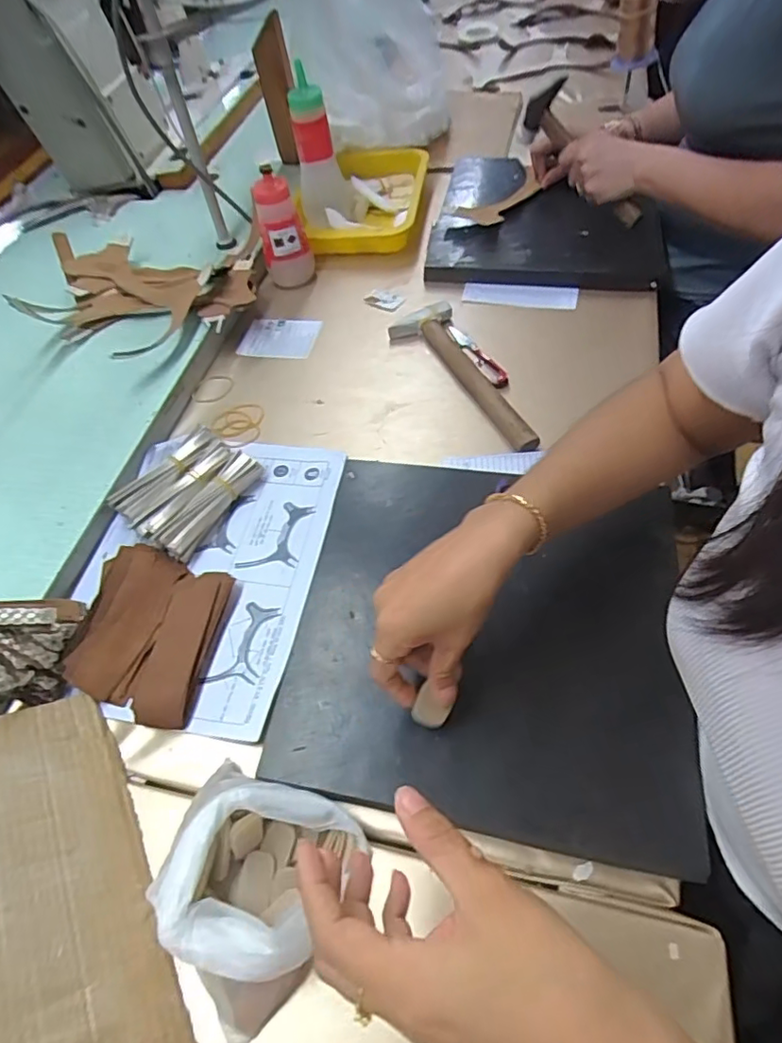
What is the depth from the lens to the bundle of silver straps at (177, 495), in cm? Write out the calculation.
Edges: (225, 442), (138, 541)
Actual size across the line of sight ≈ 13.2 cm
Size in the image = sqrt((225 - 138)^2 + (541 - 442)^2) = 132 px
Focal length ≈ 570 px
Depth = focal length * actual size / size in the image = 570 * 13.2 / 132 = 57.0 cm
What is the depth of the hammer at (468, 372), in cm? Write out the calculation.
Edges: (394, 323), (538, 449)
Actual size across the line of sight ≈ 21.3 cm
Size in the image = sqrt((538 - 394)^2 + (449 - 323)^2) = 191 px
Depth = focal length * actual size / size in the image = 570 * 21.3 / 191 = 63.6 cm
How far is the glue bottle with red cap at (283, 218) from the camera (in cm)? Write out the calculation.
Edges: (261, 164), (301, 287)
Actual size across the line of sight ≈ 17.0 cm
Size in the image = sqrt((301 - 261)^2 + (287 - 164)^2) = 129 px
Depth = focal length * actual size / size in the image = 570 * 17.0 / 129 = 75.1 cm
